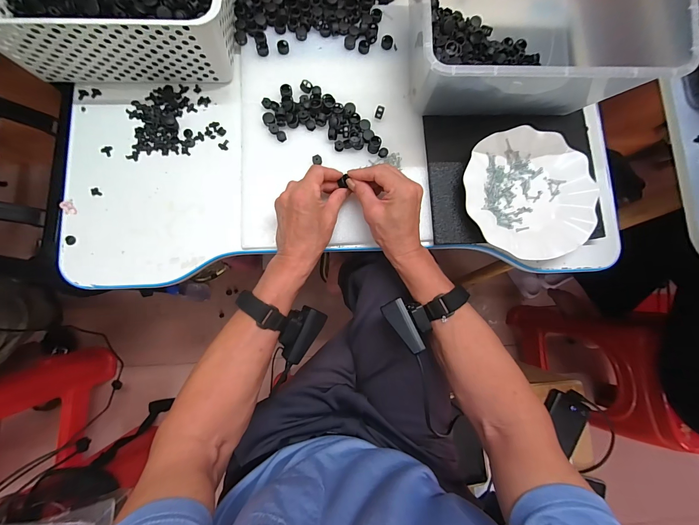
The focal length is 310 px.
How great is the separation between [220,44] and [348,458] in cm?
54.0

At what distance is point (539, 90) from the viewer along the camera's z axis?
0.436 m

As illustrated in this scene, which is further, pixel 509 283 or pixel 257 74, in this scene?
pixel 509 283

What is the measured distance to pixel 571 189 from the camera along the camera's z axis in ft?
1.429

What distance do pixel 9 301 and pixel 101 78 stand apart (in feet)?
1.530

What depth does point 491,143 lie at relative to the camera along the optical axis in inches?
16.81

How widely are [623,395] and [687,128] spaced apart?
23.38 inches

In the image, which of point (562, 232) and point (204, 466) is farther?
point (562, 232)

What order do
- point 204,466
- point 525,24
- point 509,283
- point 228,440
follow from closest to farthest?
point 204,466, point 228,440, point 525,24, point 509,283

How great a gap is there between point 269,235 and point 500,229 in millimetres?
321

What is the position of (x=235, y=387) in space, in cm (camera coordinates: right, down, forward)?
(-12.1, 13.4, 32.6)

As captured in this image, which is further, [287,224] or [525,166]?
[525,166]

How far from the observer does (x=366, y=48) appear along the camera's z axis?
0.459 m

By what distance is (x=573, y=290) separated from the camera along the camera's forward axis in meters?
1.014

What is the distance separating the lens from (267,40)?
0.450 metres

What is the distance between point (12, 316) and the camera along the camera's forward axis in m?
0.580

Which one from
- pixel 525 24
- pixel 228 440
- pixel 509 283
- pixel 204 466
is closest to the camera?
pixel 204 466

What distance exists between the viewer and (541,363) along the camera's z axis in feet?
3.014

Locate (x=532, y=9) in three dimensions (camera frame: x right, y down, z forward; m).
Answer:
(0.281, -0.388, 0.470)

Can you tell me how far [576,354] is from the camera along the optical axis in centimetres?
114.0

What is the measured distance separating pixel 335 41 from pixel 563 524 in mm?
616

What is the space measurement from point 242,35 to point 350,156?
238 mm

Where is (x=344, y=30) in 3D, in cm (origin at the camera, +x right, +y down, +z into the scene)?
(-0.7, -34.9, 46.1)
